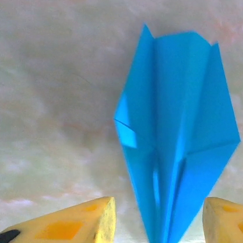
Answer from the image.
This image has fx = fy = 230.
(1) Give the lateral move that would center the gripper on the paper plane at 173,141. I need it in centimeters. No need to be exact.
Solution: 1 centimeter to the right
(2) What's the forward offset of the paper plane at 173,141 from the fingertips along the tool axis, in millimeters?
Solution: 84 millimeters
